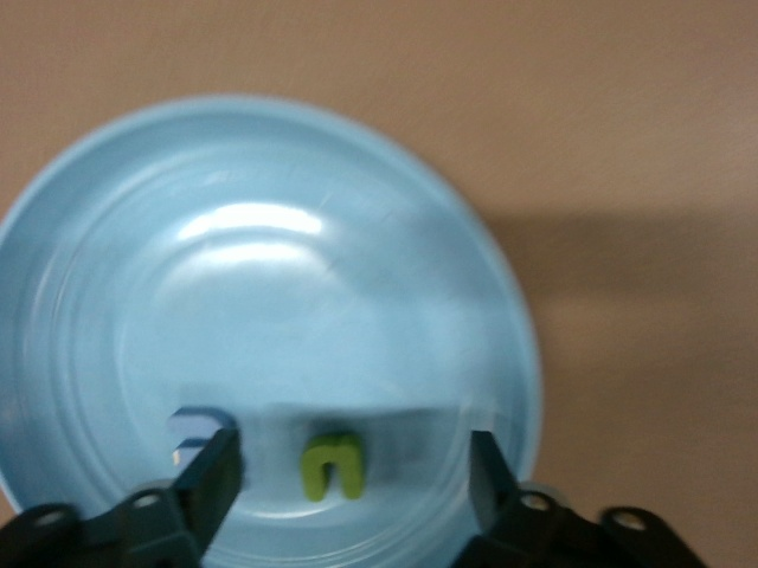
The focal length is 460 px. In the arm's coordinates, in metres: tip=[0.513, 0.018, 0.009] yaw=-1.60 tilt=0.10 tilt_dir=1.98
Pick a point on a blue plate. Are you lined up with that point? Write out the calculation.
Blue plate: pixel (249, 257)
Going straight down, the gripper lands at: (355, 457)
Error right in the image ≈ -0.039 m
Error up in the image ≈ 0.073 m
Image right, in the arm's axes = (cos(yaw), sin(yaw)) = (cos(-1.60), sin(-1.60)) = (-0.029, -1.000)
Image up, in the arm's axes = (-sin(yaw), cos(yaw)) = (1.000, -0.029)
Move = error right * image right + error up * image up = -0.039 * (-0.029, -1.000) + 0.073 * (1.000, -0.029) = (0.074, 0.037) m
New position = tip + move = (0.513, 0.018) + (0.074, 0.037) = (0.587, 0.055) m
Distance to move = sqrt(0.074^2 + 0.037^2) = 0.083 m
Lined up (within 0.02 m)? 0.083 >= 0.02, so no
